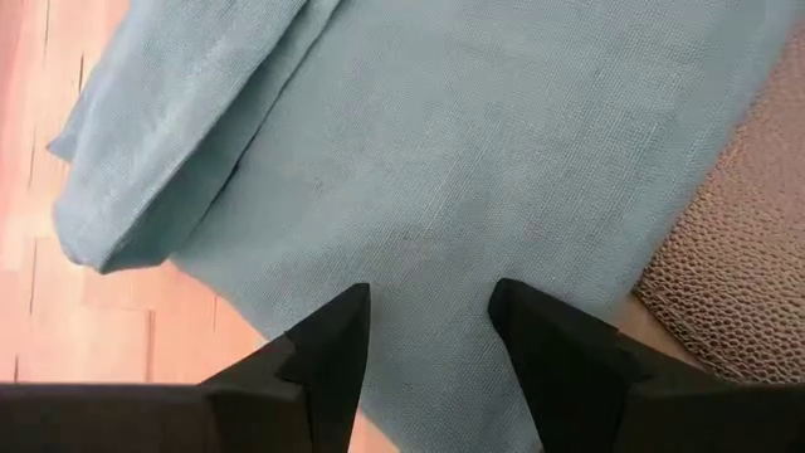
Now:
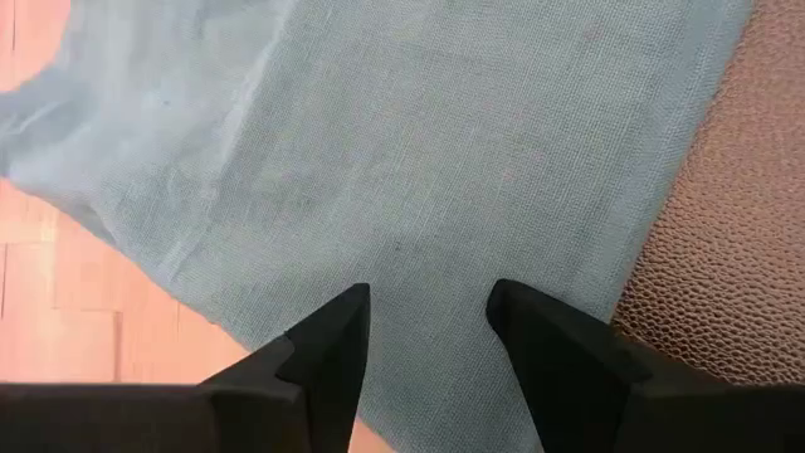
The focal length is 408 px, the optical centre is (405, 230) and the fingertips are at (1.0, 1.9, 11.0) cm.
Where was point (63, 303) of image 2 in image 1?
[94, 302]
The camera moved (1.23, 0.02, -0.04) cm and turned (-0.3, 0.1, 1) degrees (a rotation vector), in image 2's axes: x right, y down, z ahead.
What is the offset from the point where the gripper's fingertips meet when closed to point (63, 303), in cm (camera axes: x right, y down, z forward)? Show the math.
In image 1: (94, 302)
Lens distortion: small
Without the rotation = (94, 302) rotated by (0.3, -0.1, -1) degrees = (94, 305)
Parallax in x = 94 - 63 = 31 px
Pixels from centre = 94 - 405 = -311 px
Depth = (focal length * move right - pixels from centre * move ahead) / parallax = (408 * 1.23 - (-311) * (-0.04)) / 31 = (501.84 - 12.44) / 31 = 489.4 / 31 = 15.8 cm
Right of the camera ≈ -13.5 cm
Down from the camera ≈ 2.9 cm
Offset = (right, down, depth) - fingertips = (-13.5, 2.9, 15.8) - (1.0, 1.9, 11.0) = (-14.5, 1.0, 4.8) cm
Is that point where the fingertips would close? no
